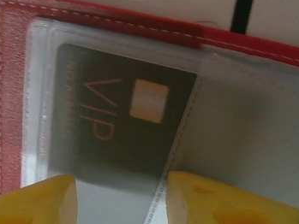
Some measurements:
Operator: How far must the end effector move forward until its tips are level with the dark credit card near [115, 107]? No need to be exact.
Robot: 1 cm
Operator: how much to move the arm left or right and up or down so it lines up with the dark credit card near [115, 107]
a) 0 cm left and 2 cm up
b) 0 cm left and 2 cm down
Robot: a) 0 cm left and 2 cm up
